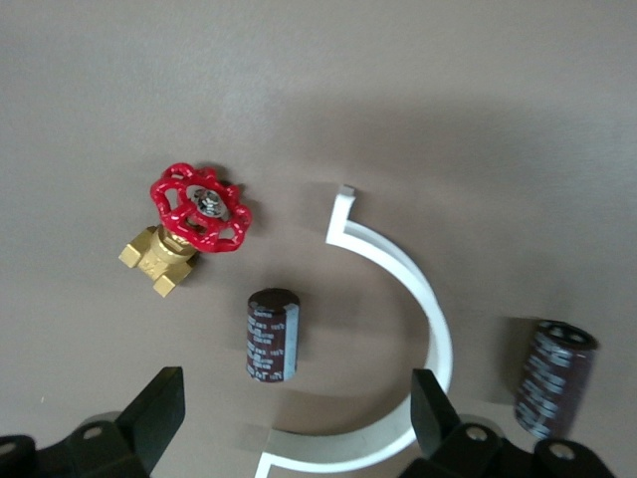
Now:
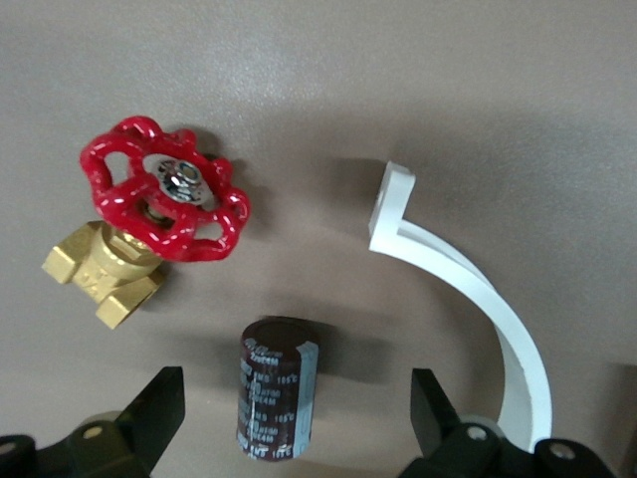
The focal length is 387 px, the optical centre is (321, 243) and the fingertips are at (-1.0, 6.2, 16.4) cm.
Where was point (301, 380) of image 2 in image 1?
[287, 328]
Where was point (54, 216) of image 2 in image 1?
[120, 223]
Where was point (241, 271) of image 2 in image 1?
[247, 257]
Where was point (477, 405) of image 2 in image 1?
[411, 348]
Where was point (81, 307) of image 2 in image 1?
[142, 283]
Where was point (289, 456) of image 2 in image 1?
[281, 379]
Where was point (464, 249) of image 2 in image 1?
[394, 240]
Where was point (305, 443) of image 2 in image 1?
[291, 371]
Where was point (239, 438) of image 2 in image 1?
[248, 368]
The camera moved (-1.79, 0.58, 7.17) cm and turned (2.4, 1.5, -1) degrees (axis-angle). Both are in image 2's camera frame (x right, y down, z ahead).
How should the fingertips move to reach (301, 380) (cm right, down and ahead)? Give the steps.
In image 1: (287, 328)
Lens distortion: small
With the camera's turn undone = (287, 328) rotated by (-2.4, -1.5, 1) degrees = (275, 345)
Parallax in y = 345 − 380 = -35 px
Pixels from centre = 345 − 243 = 102 px
Depth = (focal length × move down − pixels from centre × move ahead) ÷ parallax = (387 × 0.58 − 102 × 7.17) ÷ (-35) = (224.46 − 731.34) ÷ (-35) = -506.88 ÷ (-35) = 14.5 cm
Right of the camera = (x − centre x) × depth ÷ focal length = (301 − 321) × 14.5 ÷ 387 = -0.7 cm
Down from the camera = (y − centre y) × depth ÷ focal length = (380 − 243) × 14.5 ÷ 387 = 5.1 cm
From the fingertips = (right, down, depth) − fingertips = (-0.7, 5.1, 14.5) − (-1.0, 6.2, 16.4) = (0.3, -1.1, -1.9) cm
Between the fingers? maybe
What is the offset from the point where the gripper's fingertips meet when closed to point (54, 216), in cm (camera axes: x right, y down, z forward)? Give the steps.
In image 1: (120, 223)
Lens distortion: small
With the camera's turn undone = (120, 223) rotated by (-2.4, -1.5, 1) degrees = (108, 235)
Parallax in x = 108 − 54 = 54 px
Pixels from centre = 108 − 321 = -213 px
Depth = (focal length × move right − pixels from centre × move ahead) ÷ parallax = (387 × (-1.79) − (-213) × 7.17) ÷ 54 = (-692.73 − (-1527.21)) ÷ 54 = 834.48 ÷ 54 = 15.5 cm
Right of the camera = (x − centre x) × depth ÷ focal length = (54 − 321) × 15.5 ÷ 387 = -10.7 cm
Down from the camera = (y − centre y) × depth ÷ focal length = (216 − 243) × 15.5 ÷ 387 = -1.1 cm
From the fingertips = (right, down, depth) − fingertips = (-10.7, -1.1, 15.5) − (-1.0, 6.2, 16.4) = (-9.7, -7.3, -0.9) cm
Between the fingers? no
